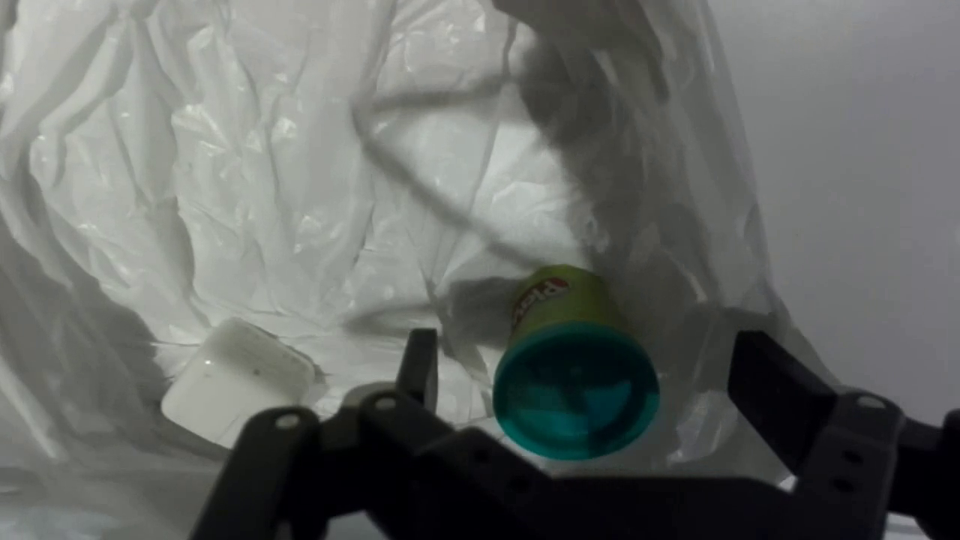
**Depth of the teal-lidded cup from the viewer?**
0.174 m

**will need to grip the teal-lidded cup, how wide is it**
0.049 m

